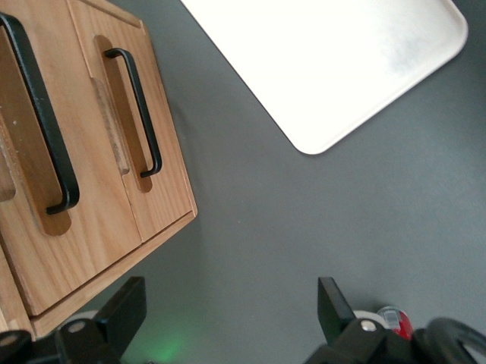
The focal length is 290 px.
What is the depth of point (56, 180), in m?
0.26
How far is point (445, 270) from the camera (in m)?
0.45
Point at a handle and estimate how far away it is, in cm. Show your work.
Location: (16, 32)
Opposite edges: (18, 20), (65, 210)
Apparent span = sqrt((65 - 18)^2 + (210 - 20)^2) = 196 px
True span: about 15.9 cm
Distance = focal length * true span / apparent span = 290 * 15.9 / 196 = 23.5 cm
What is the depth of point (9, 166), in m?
0.24
